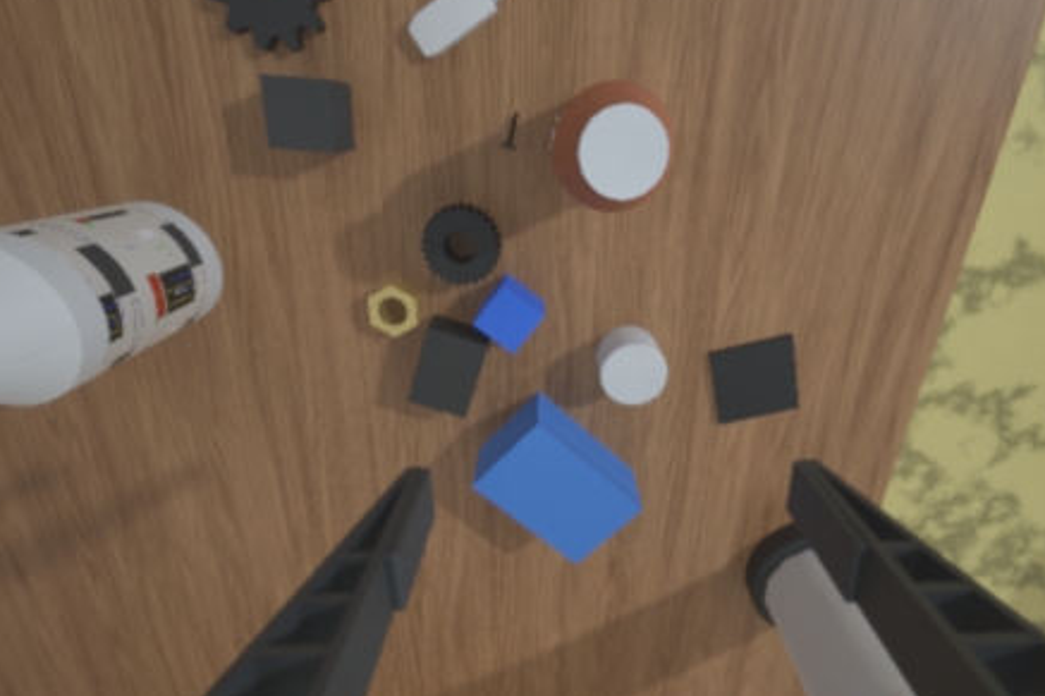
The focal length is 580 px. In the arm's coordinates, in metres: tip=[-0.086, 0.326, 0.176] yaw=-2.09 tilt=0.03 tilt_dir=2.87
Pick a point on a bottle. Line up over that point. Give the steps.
Bottle: pixel (613, 144)
Going straight down, the gripper lands at: (571, 256)
Gap right in the picture ≈ 0.010 m
Gap up in the picture ≈ 0.061 m
Picture right, in the arm's axes = (cos(yaw), sin(yaw)) = (cos(-2.09), sin(-2.09)) = (-0.496, -0.868)
Picture up, in the arm's axes = (-sin(yaw), cos(yaw)) = (0.868, -0.496)
Move = gap right × picture right + gap up × picture up = 0.010 × (-0.496, -0.868) + 0.061 × (0.868, -0.496) = (0.048, -0.039) m
Target = tip + move = (-0.086, 0.326) + (0.048, -0.039) = (-0.038, 0.287) m
Length of the move = √(0.048² + (-0.039)²) = 0.062 m
Lined up to begin with (within 0.02 m)? 0.062 ≥ 0.02, so no
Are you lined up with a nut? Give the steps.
Nut: pixel (390, 321)
Going straight down, the gripper lands at: (571, 256)
Gap right in the picture ≈ -0.103 m
Gap up in the picture ≈ -0.033 m
Picture right, in the arm's axes = (cos(yaw), sin(yaw)) = (cos(-2.09), sin(-2.09)) = (-0.496, -0.868)
Picture up, in the arm's axes = (-sin(yaw), cos(yaw)) = (0.868, -0.496)
Move = gap right × picture right + gap up × picture up = -0.103 × (-0.496, -0.868) + (-0.033) × (0.868, -0.496) = (0.022, 0.106) m
Target = tip + move = (-0.086, 0.326) + (0.022, 0.106) = (-0.064, 0.432) m
Length of the move = √(0.022² + 0.106²) = 0.108 m
Lined up (within 0.02 m)? 0.108 ≥ 0.02, so no
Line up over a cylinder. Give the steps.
Cylinder: pixel (630, 367)
Going straight down, the gripper lands at: (571, 256)
Gap right in the picture ≈ 0.030 m
Gap up in the picture ≈ -0.054 m
Picture right, in the arm's axes = (cos(yaw), sin(yaw)) = (cos(-2.09), sin(-2.09)) = (-0.496, -0.868)
Picture up, in the arm's axes = (-sin(yaw), cos(yaw)) = (0.868, -0.496)
Move = gap right × picture right + gap up × picture up = 0.030 × (-0.496, -0.868) + (-0.054) × (0.868, -0.496) = (-0.062, 0.001) m
Target = tip + move = (-0.086, 0.326) + (-0.062, 0.001) = (-0.148, 0.327) m
Length of the move = √((-0.062)² + 0.001²) = 0.062 m
Lined up to begin with (within 0.02 m)? 0.062 ≥ 0.02, so no
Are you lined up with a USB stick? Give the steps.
USB stick: pixel (460, 10)
Going straight down, the gripper lands at: (571, 256)
Gap right in the picture ≈ -0.051 m
Gap up in the picture ≈ 0.116 m
Picture right, in the arm's axes = (cos(yaw), sin(yaw)) = (cos(-2.09), sin(-2.09)) = (-0.496, -0.868)
Picture up, in the arm's axes = (-sin(yaw), cos(yaw)) = (0.868, -0.496)
Move = gap right × picture right + gap up × picture up = -0.051 × (-0.496, -0.868) + 0.116 × (0.868, -0.496) = (0.126, -0.013) m
Target = tip + move = (-0.086, 0.326) + (0.126, -0.013) = (0.040, 0.313) m
Length of the move = √(0.126² + (-0.013)²) = 0.127 m
Lined up (within 0.02 m)? 0.127 ≥ 0.02, so no
